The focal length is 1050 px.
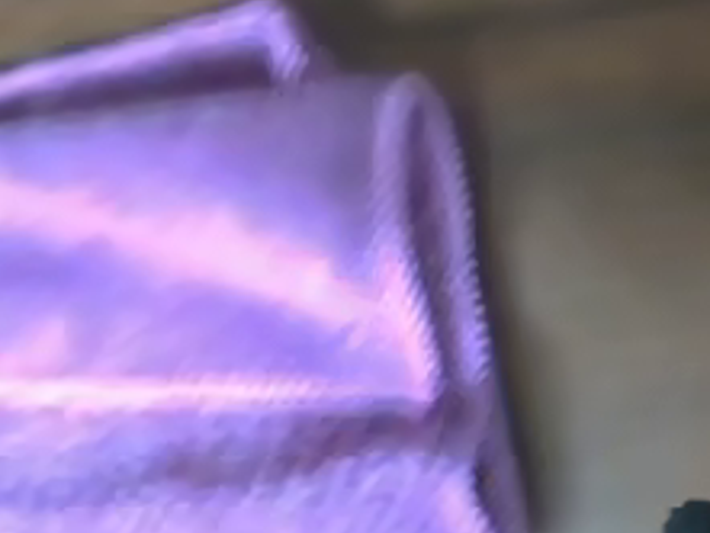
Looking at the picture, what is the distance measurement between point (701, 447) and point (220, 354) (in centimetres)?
8.2

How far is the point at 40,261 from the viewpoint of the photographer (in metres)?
0.20

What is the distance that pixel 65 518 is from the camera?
0.645ft

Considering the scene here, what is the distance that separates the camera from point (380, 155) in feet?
0.55

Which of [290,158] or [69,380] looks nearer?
[290,158]

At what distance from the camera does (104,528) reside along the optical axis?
19.3 cm

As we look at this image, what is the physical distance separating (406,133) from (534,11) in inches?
1.56

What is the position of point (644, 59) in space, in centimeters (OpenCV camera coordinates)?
(5.0, -3.6, 18.4)

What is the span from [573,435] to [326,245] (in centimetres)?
5.6

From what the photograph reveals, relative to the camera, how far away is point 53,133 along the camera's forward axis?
19.7 cm

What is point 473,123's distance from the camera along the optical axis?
0.630ft

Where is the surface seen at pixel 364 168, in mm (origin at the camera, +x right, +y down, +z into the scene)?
(1, -16, 168)

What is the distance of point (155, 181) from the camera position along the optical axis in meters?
0.18

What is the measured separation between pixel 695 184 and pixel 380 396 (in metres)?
0.06

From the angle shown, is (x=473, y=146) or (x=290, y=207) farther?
(x=473, y=146)

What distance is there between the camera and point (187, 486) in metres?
0.19

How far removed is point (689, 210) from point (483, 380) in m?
0.04

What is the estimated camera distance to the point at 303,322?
0.18 meters

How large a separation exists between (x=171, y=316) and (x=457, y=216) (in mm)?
53

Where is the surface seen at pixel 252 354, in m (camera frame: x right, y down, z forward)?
(-0.018, 0.015, 0.182)
